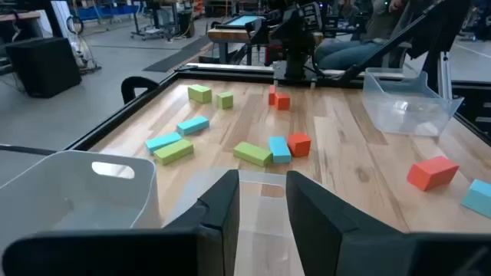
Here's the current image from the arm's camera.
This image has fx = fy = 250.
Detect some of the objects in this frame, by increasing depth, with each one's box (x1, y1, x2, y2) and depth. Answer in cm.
clear plastic bin: [165, 168, 304, 276]; 28.5 cm
white plastic bin: [0, 151, 162, 255]; 31.2 cm
red block: [407, 156, 459, 191]; 35.1 cm
green block: [233, 142, 272, 166]; 40.8 cm
green block: [153, 140, 193, 165]; 41.0 cm
red block: [287, 133, 311, 157]; 41.7 cm
blue block: [269, 136, 292, 163]; 43.3 cm
blue block: [146, 132, 181, 155]; 43.7 cm
clear plastic bin: [362, 68, 463, 136]; 46.9 cm
blue block: [177, 117, 209, 135]; 49.1 cm
red block: [275, 93, 290, 110]; 58.6 cm
green block: [216, 92, 233, 109]; 59.2 cm
green block: [188, 84, 212, 104]; 62.4 cm
black speaker box: [6, 38, 81, 98]; 271.8 cm

